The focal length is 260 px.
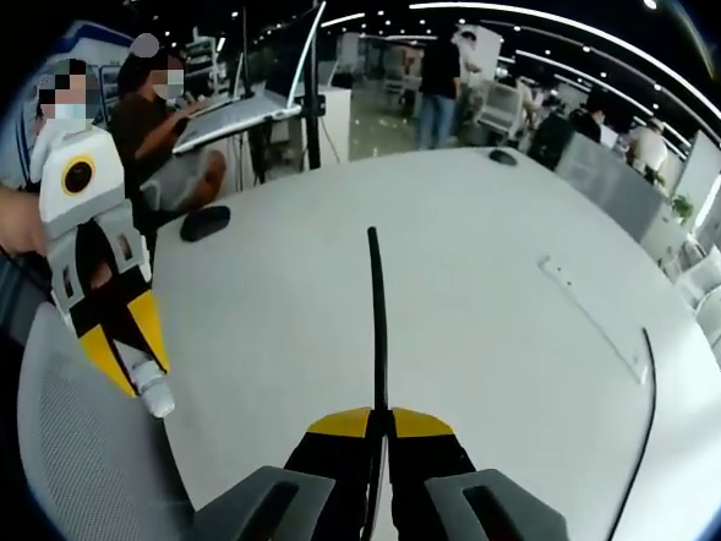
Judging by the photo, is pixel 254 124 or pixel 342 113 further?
pixel 342 113

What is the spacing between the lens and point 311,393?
22.9cm

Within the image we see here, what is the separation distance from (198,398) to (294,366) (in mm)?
116

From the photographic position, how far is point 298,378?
9.42 inches

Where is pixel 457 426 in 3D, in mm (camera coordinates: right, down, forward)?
(93, 151, 206)

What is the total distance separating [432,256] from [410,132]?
3.479 m

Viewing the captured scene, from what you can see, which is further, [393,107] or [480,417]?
[393,107]

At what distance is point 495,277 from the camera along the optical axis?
13.63 inches

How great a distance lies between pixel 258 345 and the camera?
0.262m

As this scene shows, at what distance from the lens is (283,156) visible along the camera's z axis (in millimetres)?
2310

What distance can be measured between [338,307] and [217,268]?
0.194 meters

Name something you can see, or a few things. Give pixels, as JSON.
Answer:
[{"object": "gland", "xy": [156, 395]}]

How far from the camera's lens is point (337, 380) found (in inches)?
9.48

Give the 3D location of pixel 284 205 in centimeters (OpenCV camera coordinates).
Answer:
(-13.9, -12.0, 45.0)

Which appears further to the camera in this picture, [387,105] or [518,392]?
[387,105]

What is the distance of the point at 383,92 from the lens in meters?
3.949

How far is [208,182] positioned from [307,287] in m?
1.179

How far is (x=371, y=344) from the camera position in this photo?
0.270 metres
